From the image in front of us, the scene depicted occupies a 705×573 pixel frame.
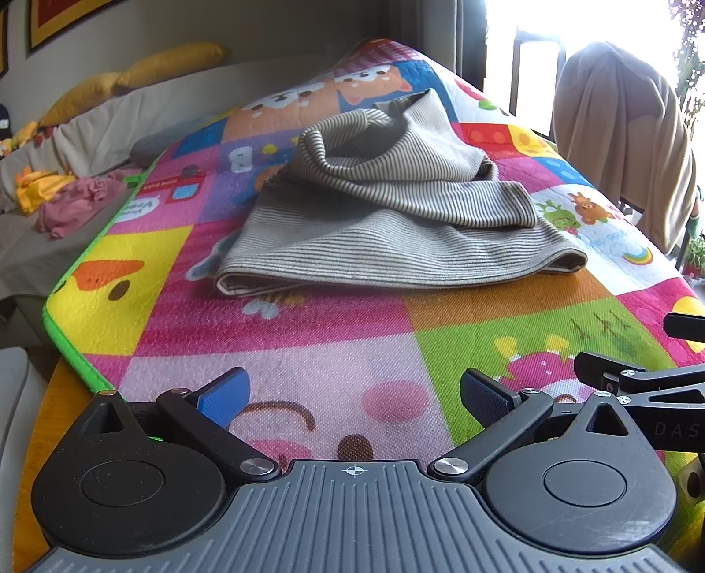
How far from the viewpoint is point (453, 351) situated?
18.9 cm

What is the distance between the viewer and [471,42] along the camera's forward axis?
2.901ft

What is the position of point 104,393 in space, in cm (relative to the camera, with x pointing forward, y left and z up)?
(8.1, 8.2, -3.3)

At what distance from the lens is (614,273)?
24.6cm

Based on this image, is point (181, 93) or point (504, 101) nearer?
point (181, 93)

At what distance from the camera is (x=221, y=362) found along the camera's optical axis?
18.4cm

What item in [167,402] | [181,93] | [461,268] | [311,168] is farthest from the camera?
[181,93]

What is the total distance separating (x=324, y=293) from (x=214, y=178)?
0.977 feet

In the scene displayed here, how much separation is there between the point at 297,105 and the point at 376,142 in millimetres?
247

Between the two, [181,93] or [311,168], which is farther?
[181,93]

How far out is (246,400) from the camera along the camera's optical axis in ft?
0.427

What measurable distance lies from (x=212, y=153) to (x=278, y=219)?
247 millimetres

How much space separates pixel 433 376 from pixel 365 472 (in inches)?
4.83

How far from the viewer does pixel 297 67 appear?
938 millimetres

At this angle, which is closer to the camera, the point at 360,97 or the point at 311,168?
the point at 311,168

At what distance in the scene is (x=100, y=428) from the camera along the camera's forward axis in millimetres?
71

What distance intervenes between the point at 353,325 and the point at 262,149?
1.138ft

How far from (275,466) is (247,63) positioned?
4.042ft

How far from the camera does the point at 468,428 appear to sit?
14.9 cm

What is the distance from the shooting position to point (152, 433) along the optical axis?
3.27 inches

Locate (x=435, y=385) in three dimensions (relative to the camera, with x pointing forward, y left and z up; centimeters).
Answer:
(17.1, -4.5, -5.0)

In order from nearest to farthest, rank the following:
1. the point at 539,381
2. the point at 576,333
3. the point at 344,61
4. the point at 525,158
the point at 539,381 < the point at 576,333 < the point at 525,158 < the point at 344,61

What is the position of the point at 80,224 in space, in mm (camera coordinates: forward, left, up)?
(558, 635, 162)
